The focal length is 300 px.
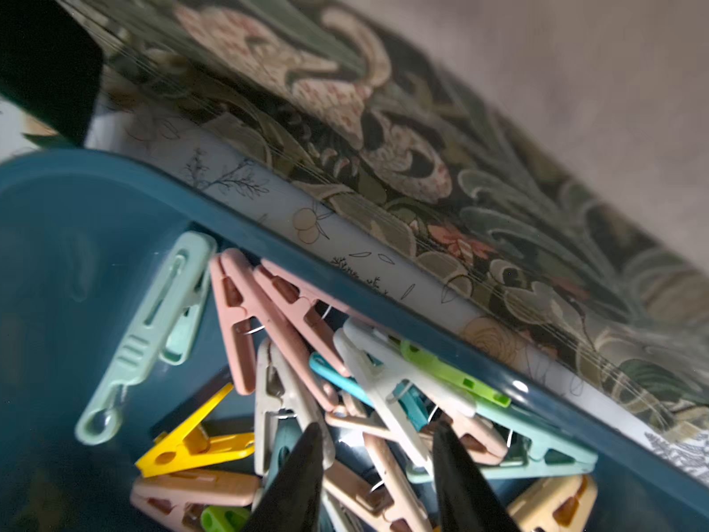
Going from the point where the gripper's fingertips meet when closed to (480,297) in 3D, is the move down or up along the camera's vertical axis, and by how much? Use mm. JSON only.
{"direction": "up", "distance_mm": 39}

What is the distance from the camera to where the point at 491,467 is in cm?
12.2

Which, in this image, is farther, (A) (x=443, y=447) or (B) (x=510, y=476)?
(B) (x=510, y=476)

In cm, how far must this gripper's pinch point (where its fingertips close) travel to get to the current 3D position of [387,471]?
4.7

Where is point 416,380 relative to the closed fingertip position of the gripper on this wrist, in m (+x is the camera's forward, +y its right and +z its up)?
(0.023, 0.018, 0.009)

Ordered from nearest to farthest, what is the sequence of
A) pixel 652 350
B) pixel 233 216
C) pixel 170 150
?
pixel 233 216, pixel 652 350, pixel 170 150

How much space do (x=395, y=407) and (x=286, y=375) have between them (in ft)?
0.154

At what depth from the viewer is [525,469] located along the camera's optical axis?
11.8 cm

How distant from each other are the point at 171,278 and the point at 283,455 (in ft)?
0.282

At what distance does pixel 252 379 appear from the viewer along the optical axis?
135mm

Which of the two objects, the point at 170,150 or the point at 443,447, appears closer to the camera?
the point at 443,447

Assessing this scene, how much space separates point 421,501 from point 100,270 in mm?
160

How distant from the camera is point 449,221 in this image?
10.9 centimetres

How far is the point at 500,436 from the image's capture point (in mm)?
126

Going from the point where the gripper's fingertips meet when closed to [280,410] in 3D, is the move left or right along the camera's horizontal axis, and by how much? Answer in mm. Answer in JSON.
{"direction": "left", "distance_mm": 40}

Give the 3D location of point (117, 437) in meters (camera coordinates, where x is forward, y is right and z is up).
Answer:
(0.153, -0.115, -0.078)

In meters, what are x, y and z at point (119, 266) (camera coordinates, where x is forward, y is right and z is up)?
(0.124, -0.091, 0.000)

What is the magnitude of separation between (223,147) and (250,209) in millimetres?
28

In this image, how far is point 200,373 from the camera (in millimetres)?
147

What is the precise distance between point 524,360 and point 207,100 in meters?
0.174

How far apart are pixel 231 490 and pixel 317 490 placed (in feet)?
0.252

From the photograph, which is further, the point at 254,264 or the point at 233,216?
the point at 254,264

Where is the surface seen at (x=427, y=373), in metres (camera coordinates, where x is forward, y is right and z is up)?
(0.115, 0.029, -0.040)

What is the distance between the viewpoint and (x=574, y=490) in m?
0.118

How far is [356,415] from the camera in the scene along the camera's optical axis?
129mm

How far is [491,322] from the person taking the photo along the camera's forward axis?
0.426 feet

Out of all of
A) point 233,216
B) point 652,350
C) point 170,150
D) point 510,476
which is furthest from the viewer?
point 170,150
